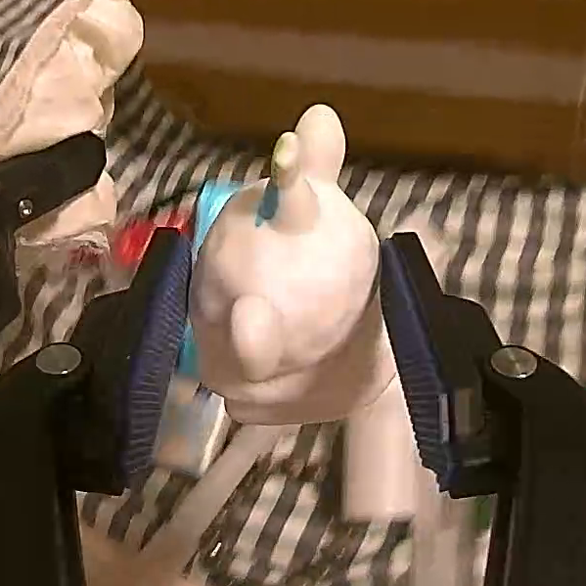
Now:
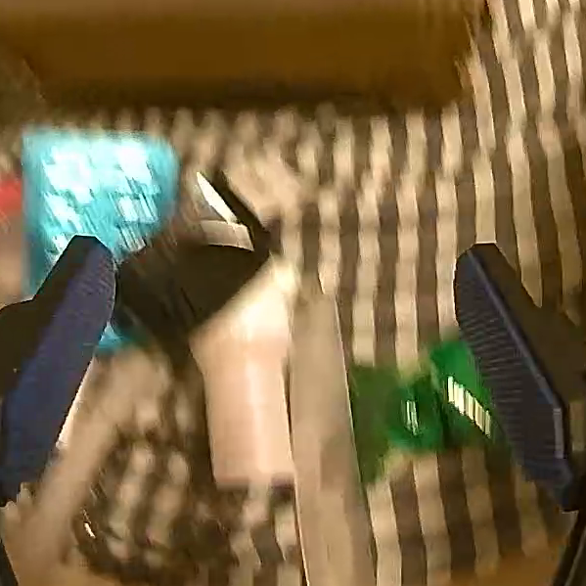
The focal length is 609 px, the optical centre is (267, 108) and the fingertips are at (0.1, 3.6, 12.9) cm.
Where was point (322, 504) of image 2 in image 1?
[437, 542]
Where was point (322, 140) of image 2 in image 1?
[469, 207]
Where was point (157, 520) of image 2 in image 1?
[280, 545]
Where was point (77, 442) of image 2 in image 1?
[213, 468]
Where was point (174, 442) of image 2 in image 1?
[306, 477]
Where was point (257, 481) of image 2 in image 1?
[380, 518]
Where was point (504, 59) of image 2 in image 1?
out of view
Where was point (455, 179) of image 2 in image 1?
out of view
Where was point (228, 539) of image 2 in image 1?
[346, 566]
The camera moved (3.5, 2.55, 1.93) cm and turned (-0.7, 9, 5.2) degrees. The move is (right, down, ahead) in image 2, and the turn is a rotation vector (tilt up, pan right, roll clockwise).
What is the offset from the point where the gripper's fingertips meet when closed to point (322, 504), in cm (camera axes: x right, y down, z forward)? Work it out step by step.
Same point in image 1: (437, 542)
Lens distortion: too large to triangulate
Estimated depth ≈ 20.5 cm
Right of the camera ≈ 2.2 cm
Down from the camera ≈ 15.8 cm
Offset = (right, down, depth) − fingertips = (2.2, 15.8, 20.5) − (0.1, 3.6, 12.9) = (2.1, 12.2, 7.6) cm
Is that point where the fingertips would close? no
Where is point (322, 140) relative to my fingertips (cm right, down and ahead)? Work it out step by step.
Same point in image 1: (469, 207)
Lens distortion: too large to triangulate
Estimated depth ≈ 32.3 cm
Right of the camera = (x − centre x) × depth ÷ focal length = (322 − 267) × 32.3 ÷ 609 = 2.9 cm
Down from the camera = (y − centre y) × depth ÷ focal length = (140 − 108) × 32.3 ÷ 609 = 1.7 cm
Offset = (right, down, depth) − fingertips = (2.9, 1.7, 32.3) − (0.1, 3.6, 12.9) = (2.8, -1.9, 19.4) cm
Is that point where the fingertips would close? no
